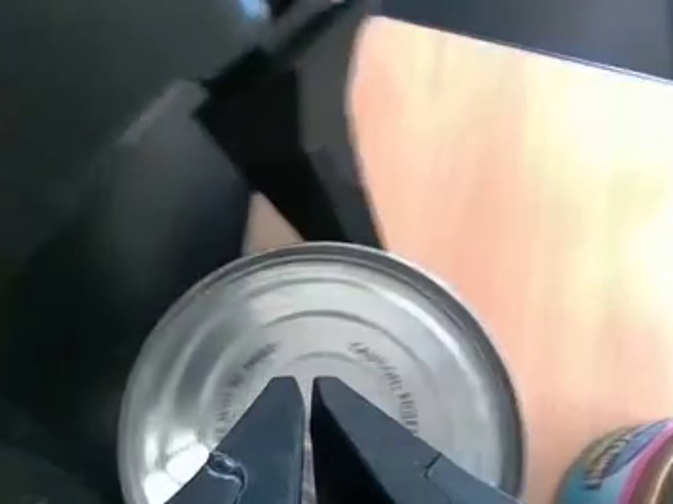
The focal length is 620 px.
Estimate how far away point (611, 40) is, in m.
0.284
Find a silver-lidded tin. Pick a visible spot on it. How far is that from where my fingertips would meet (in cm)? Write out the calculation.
Where the fingertips would meet: pixel (317, 412), depth ≈ 10.9 cm
Silver-lidded tin: pixel (313, 309), depth ≈ 13.8 cm
Ahead = object depth - fingertip depth = 13.8 - 10.9 = 2.9 cm
Right of the fingertips ≈ 0.2 cm
Down from the fingertips ≈ -1.8 cm
Total distance = sqrt(ahead^2 + right^2 + down^2) = sqrt(2.9^2 + 0.2^2 + (-1.8)^2) = 3.4 cm
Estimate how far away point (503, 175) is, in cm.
21.1
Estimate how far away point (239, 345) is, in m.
0.138
